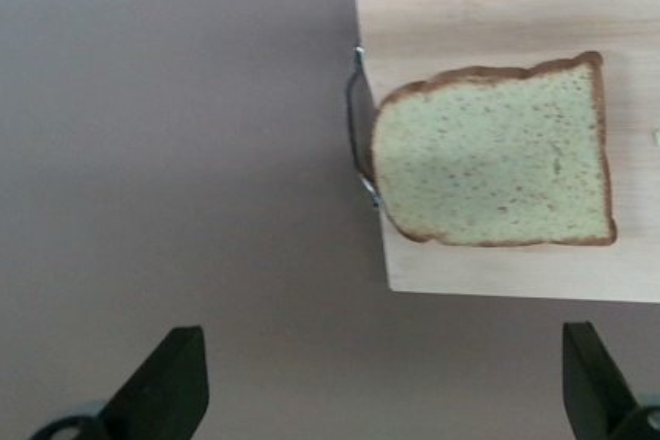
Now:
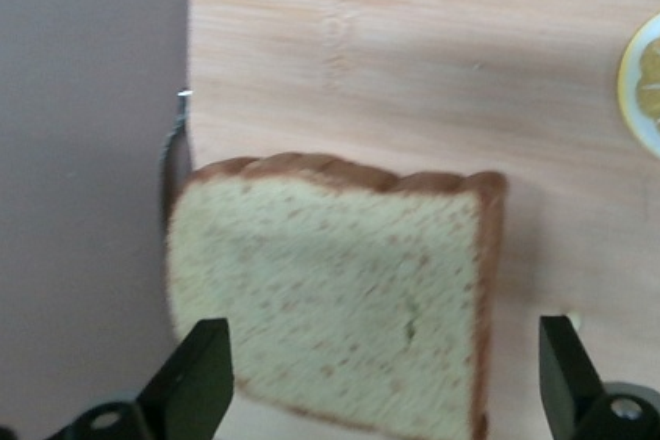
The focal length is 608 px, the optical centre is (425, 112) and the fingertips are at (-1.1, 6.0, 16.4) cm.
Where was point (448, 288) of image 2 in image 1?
[578, 131]
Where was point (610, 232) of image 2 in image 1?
out of view
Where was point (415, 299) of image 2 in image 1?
[557, 144]
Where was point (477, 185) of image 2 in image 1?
[587, 59]
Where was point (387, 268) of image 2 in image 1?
[534, 128]
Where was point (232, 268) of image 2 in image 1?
[423, 157]
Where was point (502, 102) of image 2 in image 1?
[589, 4]
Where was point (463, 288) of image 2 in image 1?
[589, 128]
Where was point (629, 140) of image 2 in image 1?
out of view
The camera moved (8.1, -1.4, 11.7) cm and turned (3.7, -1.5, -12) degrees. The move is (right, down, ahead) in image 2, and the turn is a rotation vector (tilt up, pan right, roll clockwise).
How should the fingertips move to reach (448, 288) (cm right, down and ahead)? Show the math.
Match in image 1: (578, 131)
Lens distortion: small
Corrected for the turn = (578, 131) rotated by (-3.7, 1.5, 12) degrees = (584, 204)
Parallax in x = 584 - 448 = 136 px
Pixels from centre = 584 - 425 = 159 px
Depth = (focal length · move right - pixels from centre · move ahead) / parallax = (608 · 8.1 - 159 · 11.7) / 136 = (4924.8 - 1860.3) / 136 = 3064.5 / 136 = 22.5 cm
Right of the camera = (x - centre x) · depth / focal length = (448 - 425) · 22.5 / 608 = 0.9 cm
Down from the camera = (y - centre y) · depth / focal length = (288 - 112) · 22.5 / 608 = 6.5 cm
Offset = (right, down, depth) - fingertips = (0.9, 6.5, 22.5) - (-1.1, 6.0, 16.4) = (2.0, 0.5, 6.1) cm
Would the fingertips close on that exact spot? no
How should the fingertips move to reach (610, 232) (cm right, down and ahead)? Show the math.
Match in image 1: out of view, so can't triangulate
Depth ≈ 22.2 cm
Right of the camera = (x - centre x) · depth / focal length = (610 - 425) · 22.2 / 608 = 6.8 cm
Down from the camera = (y - centre y) · depth / focal length = (232 - 112) · 22.2 / 608 = 4.4 cm
Offset = (right, down, depth) - fingertips = (6.8, 4.4, 22.2) - (-1.1, 6.0, 16.4) = (7.9, -1.6, 5.8) cm
Would the fingertips close on that exact spot? no
